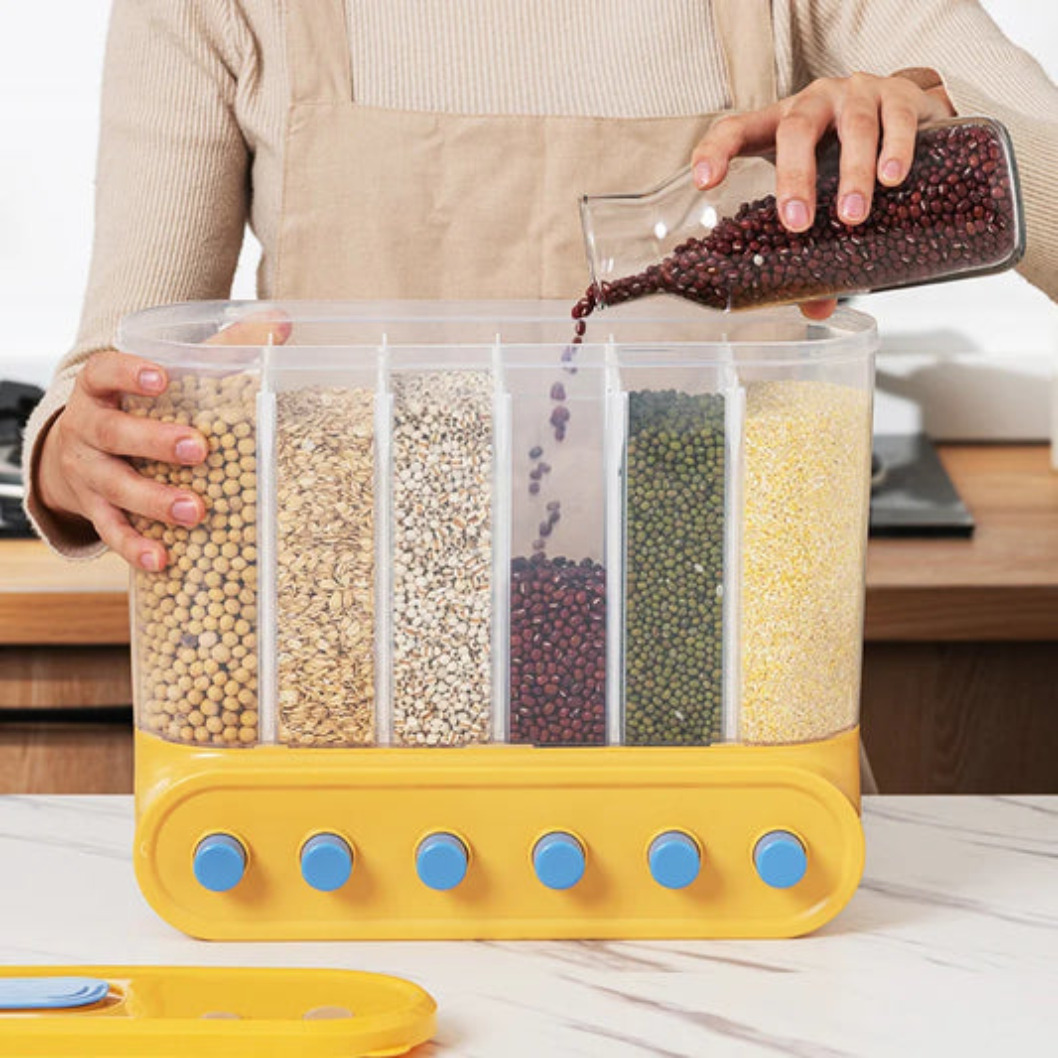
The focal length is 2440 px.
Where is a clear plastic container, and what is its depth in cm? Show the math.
Location: (509, 525)
Endpoints: (145, 530), (866, 513)
Span in the image = sqrt((866 - 145)^2 + (530 - 513)^2) = 721 px
Actual span: about 34.9 cm
Depth = focal length * actual span / span in the image = 2440 * 34.9 / 721 = 118.1 cm
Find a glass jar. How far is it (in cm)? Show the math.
Location: (828, 253)
Endpoints: (590, 261), (1019, 201)
Span in the image = sqrt((1019 - 590)^2 + (261 - 201)^2) = 433 px
Actual span: about 21.4 cm
Depth = focal length * actual span / span in the image = 2440 * 21.4 / 433 = 120.6 cm
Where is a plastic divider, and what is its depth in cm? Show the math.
Location: (384, 548)
Endpoints: (384, 334), (384, 743)
Span in the image = 743 - 334 = 409 px
Actual span: about 19.8 cm
Depth = focal length * actual span / span in the image = 2440 * 19.8 / 409 = 118.1 cm
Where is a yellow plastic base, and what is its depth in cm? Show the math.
Location: (499, 836)
Endpoints: (135, 842), (862, 836)
Span in the image = sqrt((862 - 135)^2 + (842 - 836)^2) = 727 px
Actual span: about 35.6 cm
Depth = focal length * actual span / span in the image = 2440 * 35.6 / 727 = 119.5 cm
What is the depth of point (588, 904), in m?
1.204
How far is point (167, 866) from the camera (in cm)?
119.7
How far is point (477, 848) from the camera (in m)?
1.194
